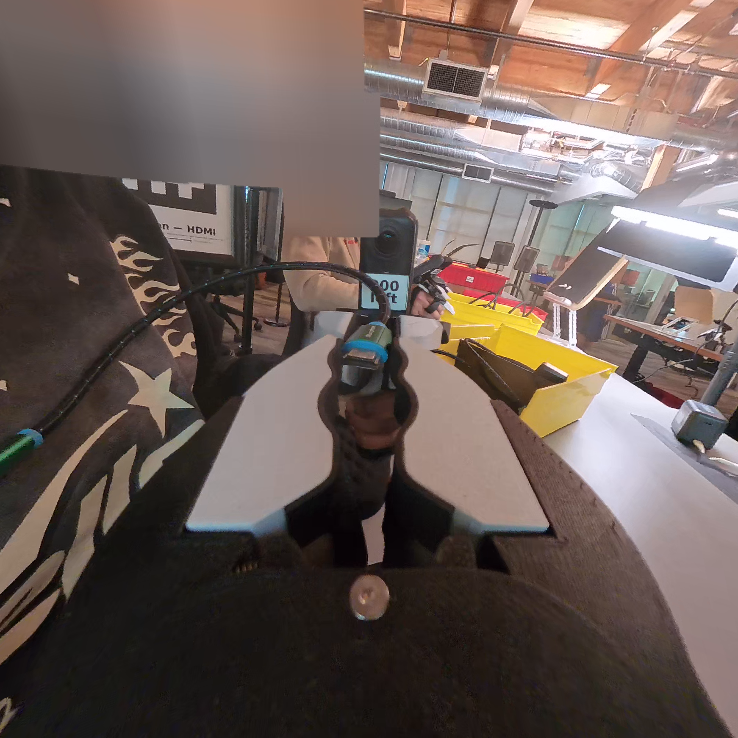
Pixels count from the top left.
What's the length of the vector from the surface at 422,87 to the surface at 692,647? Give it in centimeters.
518.1 centimeters.
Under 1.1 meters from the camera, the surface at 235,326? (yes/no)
No.
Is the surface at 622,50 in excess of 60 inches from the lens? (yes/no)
Yes.
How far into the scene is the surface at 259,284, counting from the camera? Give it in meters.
4.040 meters.
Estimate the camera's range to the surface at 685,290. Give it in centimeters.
235.7 centimeters.
